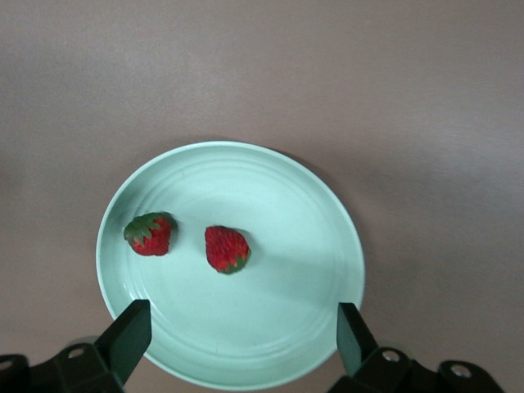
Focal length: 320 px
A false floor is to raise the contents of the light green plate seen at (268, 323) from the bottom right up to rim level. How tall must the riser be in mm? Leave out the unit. 23
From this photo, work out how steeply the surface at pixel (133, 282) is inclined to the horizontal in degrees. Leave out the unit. 29
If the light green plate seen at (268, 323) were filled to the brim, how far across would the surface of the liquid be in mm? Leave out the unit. 190
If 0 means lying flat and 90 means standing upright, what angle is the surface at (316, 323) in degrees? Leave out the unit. 38
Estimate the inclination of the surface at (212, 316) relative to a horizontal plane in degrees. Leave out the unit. 3
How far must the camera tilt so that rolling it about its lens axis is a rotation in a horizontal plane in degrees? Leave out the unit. 14
